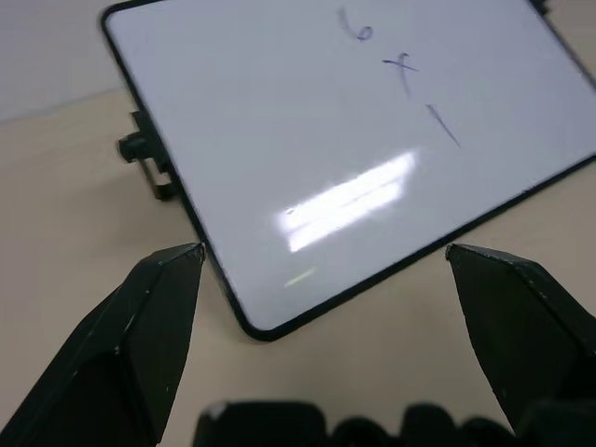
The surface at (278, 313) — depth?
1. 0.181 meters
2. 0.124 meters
1

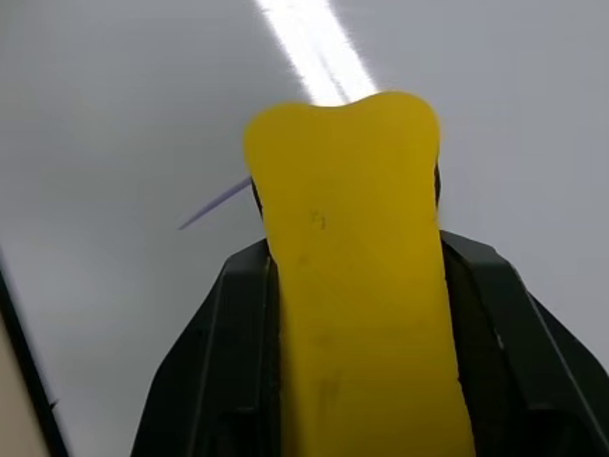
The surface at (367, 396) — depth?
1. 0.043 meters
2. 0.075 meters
2

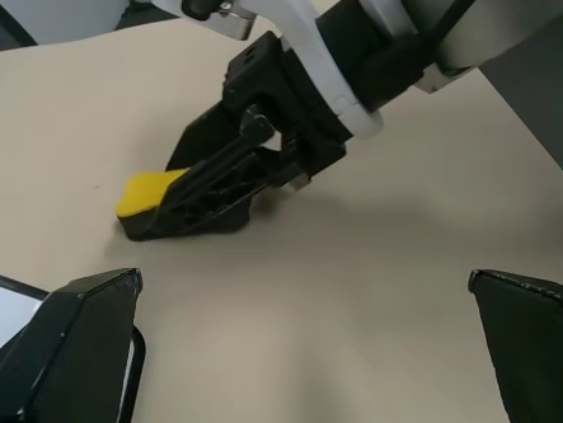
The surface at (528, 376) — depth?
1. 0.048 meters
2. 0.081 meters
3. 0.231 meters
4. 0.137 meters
2

